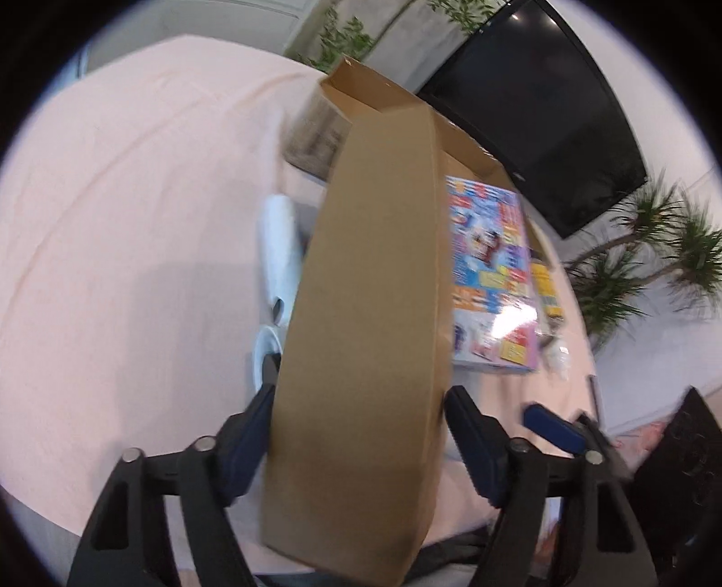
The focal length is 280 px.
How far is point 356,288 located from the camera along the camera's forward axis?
0.120m

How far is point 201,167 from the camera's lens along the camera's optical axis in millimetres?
257

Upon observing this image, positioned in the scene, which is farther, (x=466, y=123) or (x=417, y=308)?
(x=466, y=123)

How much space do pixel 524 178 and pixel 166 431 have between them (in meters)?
1.299

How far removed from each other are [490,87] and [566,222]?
2.514 ft

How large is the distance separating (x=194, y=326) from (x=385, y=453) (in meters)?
0.178

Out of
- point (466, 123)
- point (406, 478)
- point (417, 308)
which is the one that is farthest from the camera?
point (466, 123)

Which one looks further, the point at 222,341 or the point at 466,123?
the point at 466,123

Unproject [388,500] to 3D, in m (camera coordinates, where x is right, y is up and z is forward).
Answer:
(0.010, -0.073, 0.079)

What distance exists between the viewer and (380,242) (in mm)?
127

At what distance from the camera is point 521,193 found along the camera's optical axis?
102.2 cm

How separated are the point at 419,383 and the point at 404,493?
42 mm

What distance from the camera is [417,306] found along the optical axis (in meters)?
0.110

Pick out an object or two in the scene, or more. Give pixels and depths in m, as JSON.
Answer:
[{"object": "long brown cardboard box", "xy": [361, 316], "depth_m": 0.114}]

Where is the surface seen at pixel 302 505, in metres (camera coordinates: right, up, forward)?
(-0.023, -0.082, 0.084)

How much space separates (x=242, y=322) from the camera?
21.5 centimetres

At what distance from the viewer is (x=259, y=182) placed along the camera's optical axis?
290mm

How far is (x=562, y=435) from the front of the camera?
0.524 feet
